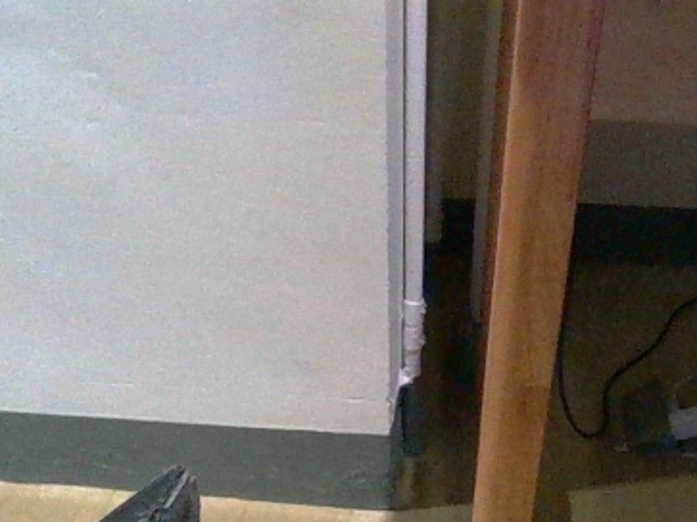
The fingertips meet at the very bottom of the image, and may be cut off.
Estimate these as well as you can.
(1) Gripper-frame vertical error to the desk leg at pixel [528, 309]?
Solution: 12.9 centimetres down.
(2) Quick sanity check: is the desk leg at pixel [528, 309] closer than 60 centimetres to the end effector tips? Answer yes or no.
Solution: Yes.
